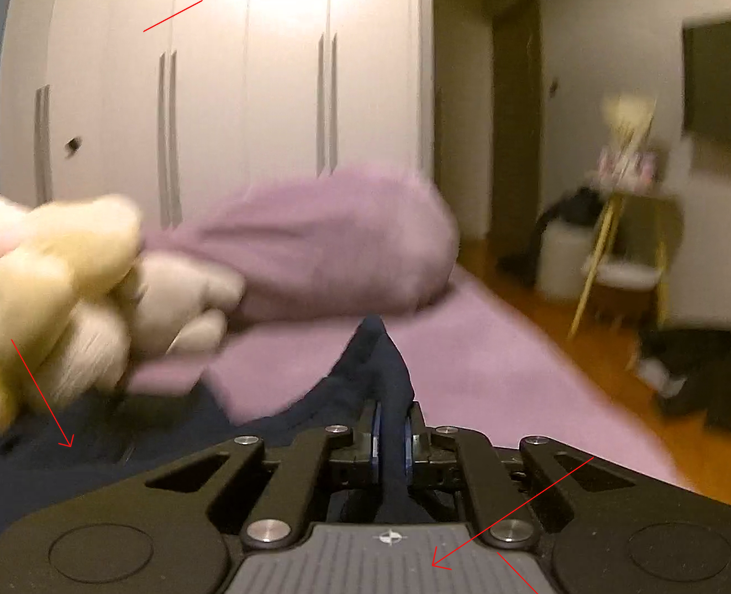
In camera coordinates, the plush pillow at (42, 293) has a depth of 0.38 m.
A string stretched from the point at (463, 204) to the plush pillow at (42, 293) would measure 3.54 m.
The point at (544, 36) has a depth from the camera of 2.34 m.
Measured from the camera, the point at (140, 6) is 1.48 m away.
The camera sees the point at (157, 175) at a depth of 1.79 m.
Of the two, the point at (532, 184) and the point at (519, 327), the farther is the point at (532, 184).
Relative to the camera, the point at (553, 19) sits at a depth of 2.18 m.
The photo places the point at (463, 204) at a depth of 3.58 m.
